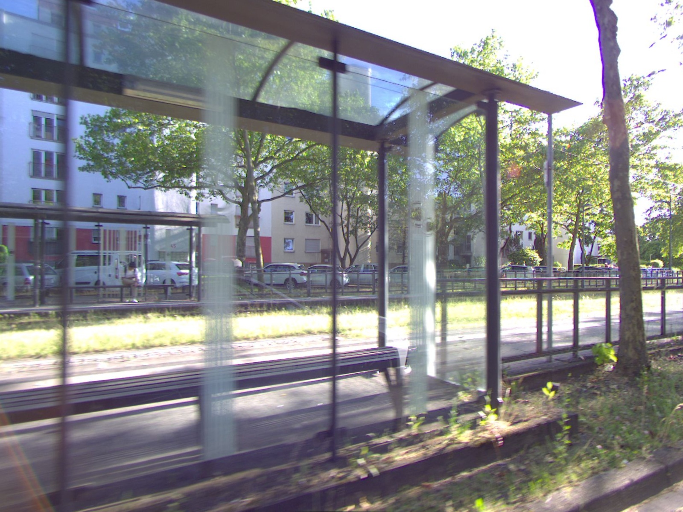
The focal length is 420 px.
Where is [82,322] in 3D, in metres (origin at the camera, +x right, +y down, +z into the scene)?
(-5.77, 1.43, 9.39)

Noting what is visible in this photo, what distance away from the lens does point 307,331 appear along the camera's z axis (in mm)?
8677

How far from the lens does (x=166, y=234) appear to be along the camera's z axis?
3247 centimetres

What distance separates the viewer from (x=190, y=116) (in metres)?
1.99

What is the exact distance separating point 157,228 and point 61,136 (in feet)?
108

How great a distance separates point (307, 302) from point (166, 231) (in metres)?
23.7

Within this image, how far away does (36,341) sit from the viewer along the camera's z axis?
22.7 ft

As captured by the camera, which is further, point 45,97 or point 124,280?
point 124,280

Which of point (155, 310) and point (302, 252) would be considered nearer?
point (155, 310)

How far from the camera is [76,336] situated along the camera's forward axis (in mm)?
7322

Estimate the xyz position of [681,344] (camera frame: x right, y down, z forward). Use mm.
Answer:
(4995, 1249, 6115)

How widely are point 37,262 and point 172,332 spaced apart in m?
6.47

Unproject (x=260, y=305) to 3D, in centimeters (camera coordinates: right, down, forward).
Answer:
(-230, 135, 1194)

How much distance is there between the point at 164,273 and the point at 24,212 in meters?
21.0

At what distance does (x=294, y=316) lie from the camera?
1073cm

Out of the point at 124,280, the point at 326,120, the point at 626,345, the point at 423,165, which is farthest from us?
the point at 124,280

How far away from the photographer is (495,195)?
3.05m

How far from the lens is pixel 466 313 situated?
11.1 metres

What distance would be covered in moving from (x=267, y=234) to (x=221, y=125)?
4068 centimetres

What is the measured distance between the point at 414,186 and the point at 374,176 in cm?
156

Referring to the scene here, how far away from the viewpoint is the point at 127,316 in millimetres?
10072

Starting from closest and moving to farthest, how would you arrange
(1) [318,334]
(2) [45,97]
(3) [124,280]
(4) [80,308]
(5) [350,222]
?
(2) [45,97], (1) [318,334], (4) [80,308], (3) [124,280], (5) [350,222]
